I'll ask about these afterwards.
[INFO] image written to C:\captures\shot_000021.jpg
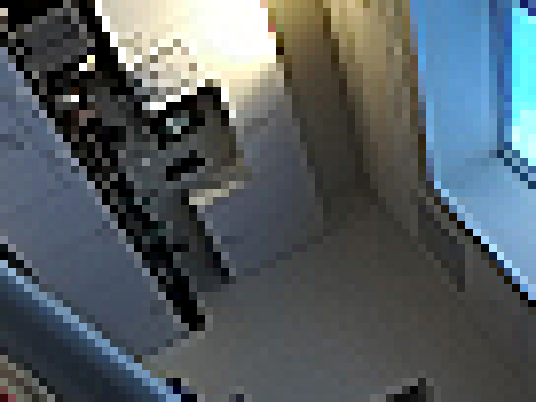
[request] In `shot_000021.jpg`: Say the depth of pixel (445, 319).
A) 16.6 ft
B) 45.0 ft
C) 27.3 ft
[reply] A
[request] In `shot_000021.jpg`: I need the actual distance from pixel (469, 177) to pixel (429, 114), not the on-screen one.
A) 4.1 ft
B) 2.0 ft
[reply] B
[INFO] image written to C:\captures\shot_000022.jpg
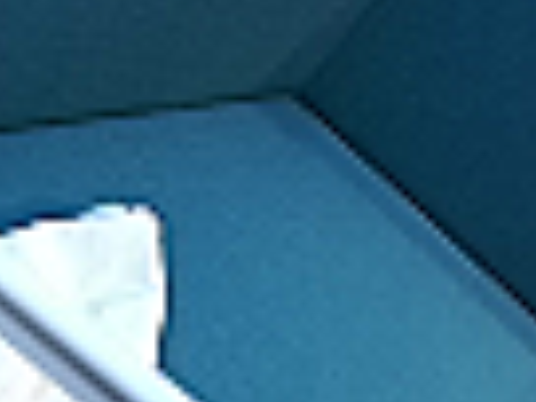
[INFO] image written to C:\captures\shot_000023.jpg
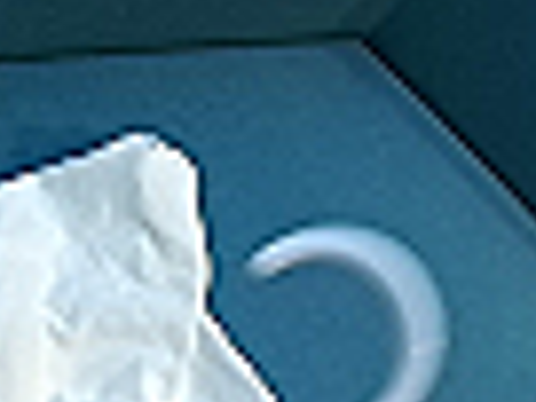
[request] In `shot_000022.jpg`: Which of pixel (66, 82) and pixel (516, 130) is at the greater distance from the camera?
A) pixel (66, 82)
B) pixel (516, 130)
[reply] B
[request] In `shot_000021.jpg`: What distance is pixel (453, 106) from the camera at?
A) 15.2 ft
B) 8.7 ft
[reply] A
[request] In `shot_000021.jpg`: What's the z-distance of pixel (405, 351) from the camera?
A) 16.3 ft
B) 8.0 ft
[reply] A
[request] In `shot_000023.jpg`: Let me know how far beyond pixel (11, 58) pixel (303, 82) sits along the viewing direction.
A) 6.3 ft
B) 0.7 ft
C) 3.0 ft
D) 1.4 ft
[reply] B
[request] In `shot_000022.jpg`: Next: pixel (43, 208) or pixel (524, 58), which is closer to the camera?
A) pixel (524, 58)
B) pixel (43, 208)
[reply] B
